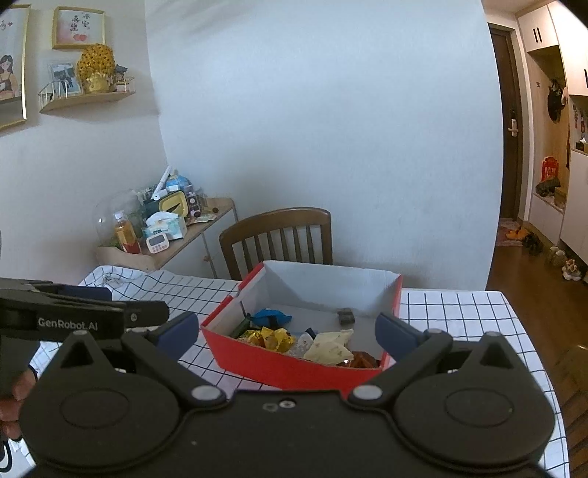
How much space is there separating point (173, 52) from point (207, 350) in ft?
4.42

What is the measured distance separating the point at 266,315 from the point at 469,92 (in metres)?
1.12

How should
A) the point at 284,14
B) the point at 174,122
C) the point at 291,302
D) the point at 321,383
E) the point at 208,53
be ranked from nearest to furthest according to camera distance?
the point at 321,383 → the point at 291,302 → the point at 284,14 → the point at 208,53 → the point at 174,122

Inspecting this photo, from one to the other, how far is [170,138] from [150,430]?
4.809 feet

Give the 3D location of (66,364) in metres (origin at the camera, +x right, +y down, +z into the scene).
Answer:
(-0.068, 0.035, 0.057)

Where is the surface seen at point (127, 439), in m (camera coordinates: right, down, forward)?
(-0.031, 0.036, 0.036)

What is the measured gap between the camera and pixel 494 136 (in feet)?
2.73

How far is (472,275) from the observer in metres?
1.15

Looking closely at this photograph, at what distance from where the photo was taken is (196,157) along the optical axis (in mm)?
1255

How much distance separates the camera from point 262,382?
408mm

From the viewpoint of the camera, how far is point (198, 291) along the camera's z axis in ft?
2.28

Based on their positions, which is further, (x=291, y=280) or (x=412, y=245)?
(x=412, y=245)

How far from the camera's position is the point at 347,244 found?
1.27 m

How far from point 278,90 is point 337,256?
81.3 cm

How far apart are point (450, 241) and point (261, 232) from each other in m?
0.86

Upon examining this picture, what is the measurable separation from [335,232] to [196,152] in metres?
0.78

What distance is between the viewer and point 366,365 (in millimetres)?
354

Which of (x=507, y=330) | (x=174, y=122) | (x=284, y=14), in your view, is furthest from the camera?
(x=174, y=122)

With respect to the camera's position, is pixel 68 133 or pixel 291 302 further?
pixel 68 133

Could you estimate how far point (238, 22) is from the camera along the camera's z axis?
88.5cm

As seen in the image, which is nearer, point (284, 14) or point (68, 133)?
point (68, 133)

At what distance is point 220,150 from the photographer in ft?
3.96

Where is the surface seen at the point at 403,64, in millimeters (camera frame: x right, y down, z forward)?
(448, -727, 821)
